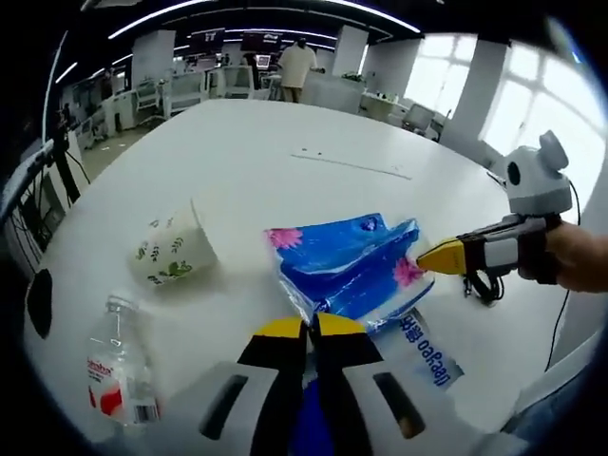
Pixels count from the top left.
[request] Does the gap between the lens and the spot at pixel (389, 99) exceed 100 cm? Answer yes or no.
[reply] yes
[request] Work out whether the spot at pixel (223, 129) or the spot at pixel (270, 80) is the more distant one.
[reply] the spot at pixel (270, 80)
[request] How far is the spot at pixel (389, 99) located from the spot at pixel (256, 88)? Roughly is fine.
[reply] 233 cm
